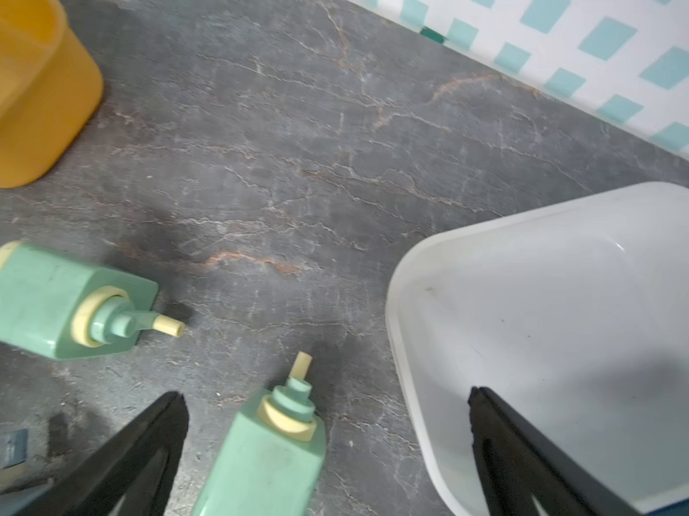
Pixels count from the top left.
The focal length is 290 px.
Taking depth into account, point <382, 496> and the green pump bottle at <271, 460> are 117 millimeters apart.
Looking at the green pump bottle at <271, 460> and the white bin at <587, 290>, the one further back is the white bin.
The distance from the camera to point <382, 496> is 220 millimeters.
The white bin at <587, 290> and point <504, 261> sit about 72 millimeters from each other.
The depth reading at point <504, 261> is 263 millimeters.
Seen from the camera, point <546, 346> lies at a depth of 251 millimeters.
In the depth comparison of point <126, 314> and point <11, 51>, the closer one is point <126, 314>.
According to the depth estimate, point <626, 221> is 267 millimeters from the camera.
